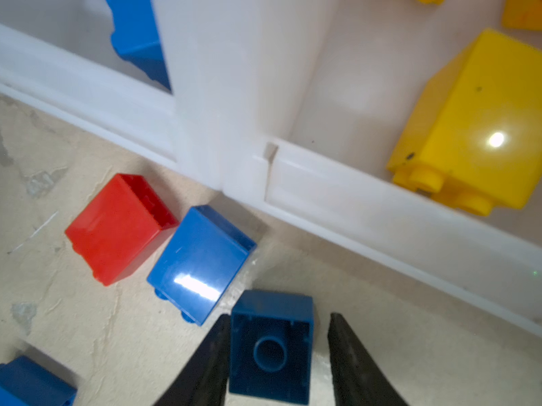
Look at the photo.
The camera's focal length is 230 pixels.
the dark blue lego at <271, 347> depth estimate (cm) = 9.5
distance from camera to the spot at <33, 202> (cm) = 13.3
estimated 3D distance, the red lego at <119, 230> to the dark blue lego at <271, 347> (cm) = 8.3
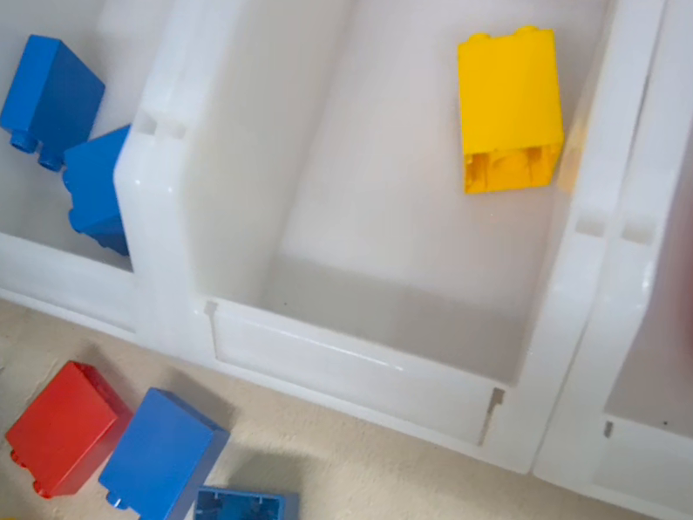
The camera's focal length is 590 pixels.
the small red brick at <63, 427> depth estimate (cm) = 22.3
distance from camera to the spot at <247, 201> (cm) = 20.7
estimated 3D distance, the spot at <133, 173> to the small red brick at <63, 427> (cm) = 11.1
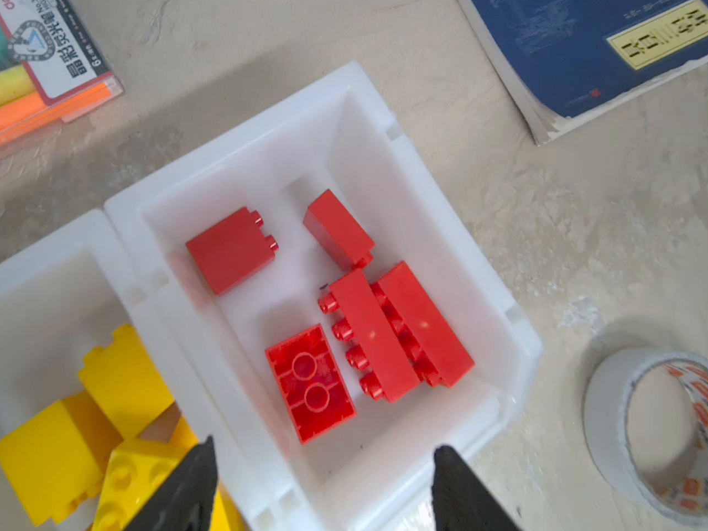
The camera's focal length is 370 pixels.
the red bin at <387, 193> depth estimate (cm) = 18.6
distance from camera to the spot at <222, 369> (cm) = 13.4
estimated 3D distance, the red bin at <387, 193> to the spot at <222, 369> (cm) = 10.8
